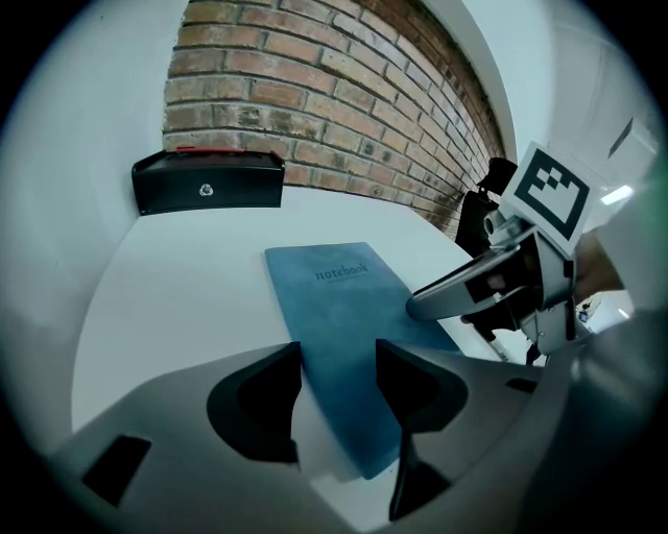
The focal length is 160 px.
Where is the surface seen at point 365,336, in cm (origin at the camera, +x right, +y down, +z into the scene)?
(2.4, 5.9, 12.6)

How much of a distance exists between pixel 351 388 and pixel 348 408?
1.4cm

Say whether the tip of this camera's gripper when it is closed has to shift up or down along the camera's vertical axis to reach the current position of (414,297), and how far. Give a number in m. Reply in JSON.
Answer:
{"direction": "up", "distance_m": 0.022}

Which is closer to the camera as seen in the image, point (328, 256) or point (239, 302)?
point (239, 302)

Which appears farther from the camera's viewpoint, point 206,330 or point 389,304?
point 389,304

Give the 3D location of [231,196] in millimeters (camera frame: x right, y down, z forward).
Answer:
(-168, -111, 212)

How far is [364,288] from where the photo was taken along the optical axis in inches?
6.63

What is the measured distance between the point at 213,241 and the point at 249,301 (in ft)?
0.333

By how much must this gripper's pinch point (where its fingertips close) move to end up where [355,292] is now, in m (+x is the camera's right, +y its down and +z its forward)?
(0.011, -0.027, 0.050)

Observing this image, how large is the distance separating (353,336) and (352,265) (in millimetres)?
90

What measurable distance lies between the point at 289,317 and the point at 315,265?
6.8 cm

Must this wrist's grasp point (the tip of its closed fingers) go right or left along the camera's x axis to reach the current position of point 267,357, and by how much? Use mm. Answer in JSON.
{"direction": "left", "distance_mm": 42}

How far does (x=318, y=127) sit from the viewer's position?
0.305m

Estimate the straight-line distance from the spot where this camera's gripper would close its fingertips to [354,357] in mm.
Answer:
17

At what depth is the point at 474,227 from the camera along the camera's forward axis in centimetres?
74.0

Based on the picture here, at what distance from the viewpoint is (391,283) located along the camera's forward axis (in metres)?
0.189

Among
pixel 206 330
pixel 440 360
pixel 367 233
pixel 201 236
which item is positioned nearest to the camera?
pixel 440 360

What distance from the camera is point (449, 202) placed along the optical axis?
2.639ft

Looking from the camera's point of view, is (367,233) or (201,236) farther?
(367,233)

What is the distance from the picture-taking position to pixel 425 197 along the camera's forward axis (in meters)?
0.670

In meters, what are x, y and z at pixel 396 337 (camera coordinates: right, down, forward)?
(0.056, 0.068, 0.138)

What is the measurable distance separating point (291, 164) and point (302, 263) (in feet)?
1.027

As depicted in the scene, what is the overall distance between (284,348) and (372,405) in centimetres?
7.3

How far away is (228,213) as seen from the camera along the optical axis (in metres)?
0.210

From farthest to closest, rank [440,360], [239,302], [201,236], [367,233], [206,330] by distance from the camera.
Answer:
[367,233]
[201,236]
[239,302]
[206,330]
[440,360]

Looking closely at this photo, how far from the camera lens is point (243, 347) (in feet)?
0.320

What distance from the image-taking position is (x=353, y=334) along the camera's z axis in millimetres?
125
